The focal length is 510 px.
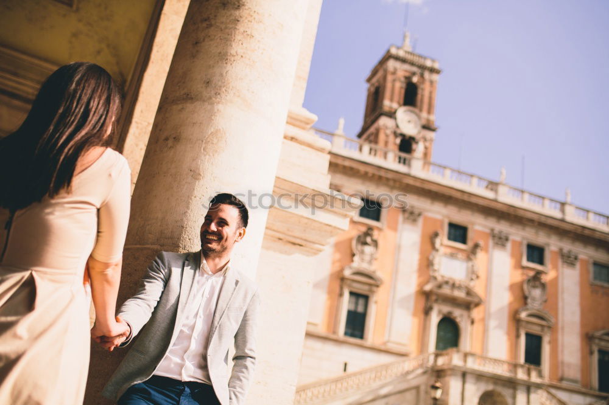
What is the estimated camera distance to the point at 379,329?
2131 centimetres

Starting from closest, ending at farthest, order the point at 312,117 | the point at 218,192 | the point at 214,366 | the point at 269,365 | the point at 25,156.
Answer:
the point at 25,156 → the point at 214,366 → the point at 218,192 → the point at 269,365 → the point at 312,117

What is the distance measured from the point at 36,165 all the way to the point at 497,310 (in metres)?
24.6

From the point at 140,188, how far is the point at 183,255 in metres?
0.59

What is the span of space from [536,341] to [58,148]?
25869mm

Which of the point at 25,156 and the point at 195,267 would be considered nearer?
the point at 25,156

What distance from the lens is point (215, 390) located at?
1910 millimetres

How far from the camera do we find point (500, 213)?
24594mm

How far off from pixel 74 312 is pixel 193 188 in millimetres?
1099

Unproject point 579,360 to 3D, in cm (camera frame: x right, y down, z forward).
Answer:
(1290, 744, 2386)

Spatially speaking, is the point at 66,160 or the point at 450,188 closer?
the point at 66,160

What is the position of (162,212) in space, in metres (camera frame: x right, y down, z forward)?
(-0.65, 0.05, 2.35)

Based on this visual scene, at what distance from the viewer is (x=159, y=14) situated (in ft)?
13.4

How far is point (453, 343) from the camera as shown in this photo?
22391mm

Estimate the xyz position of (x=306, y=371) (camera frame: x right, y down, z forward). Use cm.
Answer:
(6, 650, 1950)

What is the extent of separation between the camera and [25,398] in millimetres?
1209

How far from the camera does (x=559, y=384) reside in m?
23.0

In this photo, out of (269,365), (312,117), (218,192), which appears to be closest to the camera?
(218,192)

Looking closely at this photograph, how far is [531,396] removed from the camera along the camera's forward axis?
1859 cm

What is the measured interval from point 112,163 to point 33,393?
2.03ft

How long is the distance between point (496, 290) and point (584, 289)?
5.28m

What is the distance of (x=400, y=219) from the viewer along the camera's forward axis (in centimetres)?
2323

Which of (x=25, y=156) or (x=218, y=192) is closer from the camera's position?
(x=25, y=156)
